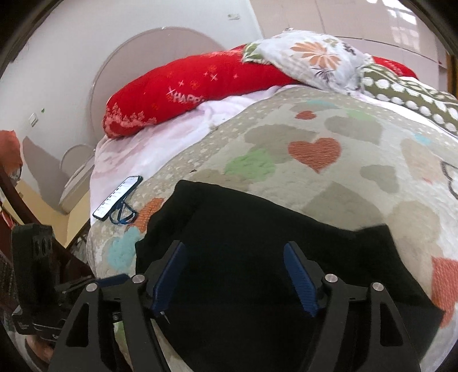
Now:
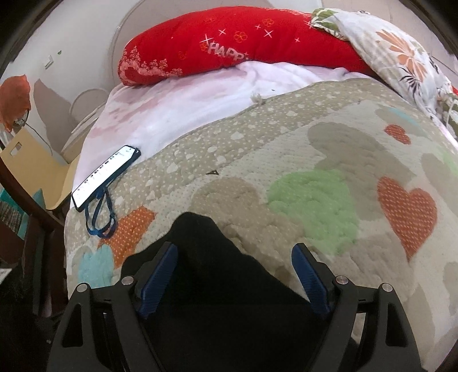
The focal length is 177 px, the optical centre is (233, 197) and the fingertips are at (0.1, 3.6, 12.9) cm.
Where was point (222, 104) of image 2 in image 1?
[192, 136]
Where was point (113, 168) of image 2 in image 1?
[124, 191]
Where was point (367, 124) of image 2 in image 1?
[283, 118]
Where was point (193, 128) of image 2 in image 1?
[176, 154]
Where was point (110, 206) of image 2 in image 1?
[129, 208]
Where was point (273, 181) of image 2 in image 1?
[226, 164]
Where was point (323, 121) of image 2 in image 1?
[253, 127]
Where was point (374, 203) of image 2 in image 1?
[286, 155]
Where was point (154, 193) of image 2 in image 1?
[160, 190]
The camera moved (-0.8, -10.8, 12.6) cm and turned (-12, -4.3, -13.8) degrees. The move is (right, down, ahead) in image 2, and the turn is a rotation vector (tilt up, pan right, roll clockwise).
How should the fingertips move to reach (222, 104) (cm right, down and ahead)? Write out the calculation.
In image 1: (192, 136)
Lens distortion: too large to triangulate
Depth ≈ 29.3 cm
Right of the camera ≈ -2.0 cm
Down from the camera ≈ -17.0 cm
From the fingertips = (right, down, depth) - fingertips = (-2.0, -17.0, 29.3) - (0.1, 3.6, 12.9) = (-2.1, -20.6, 16.4) cm
Between the fingers? no
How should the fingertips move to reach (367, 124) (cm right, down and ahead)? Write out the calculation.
In image 1: (283, 118)
Lens distortion: too large to triangulate
Depth ≈ 18.6 cm
Right of the camera ≈ 19.7 cm
Down from the camera ≈ -10.7 cm
From the fingertips = (right, down, depth) - fingertips = (19.7, -10.7, 18.6) - (0.1, 3.6, 12.9) = (19.6, -14.3, 5.7) cm
Between the fingers? no
